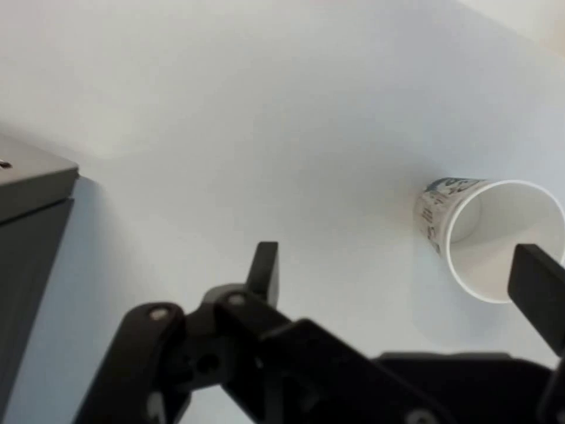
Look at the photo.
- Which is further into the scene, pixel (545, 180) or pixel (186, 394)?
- Pixel (545, 180)
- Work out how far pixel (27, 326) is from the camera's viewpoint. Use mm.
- 409 mm
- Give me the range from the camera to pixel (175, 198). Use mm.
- 403 mm
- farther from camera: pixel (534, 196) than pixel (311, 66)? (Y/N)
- N
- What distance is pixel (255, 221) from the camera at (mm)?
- 407 mm
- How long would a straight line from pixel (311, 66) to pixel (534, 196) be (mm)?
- 209 mm
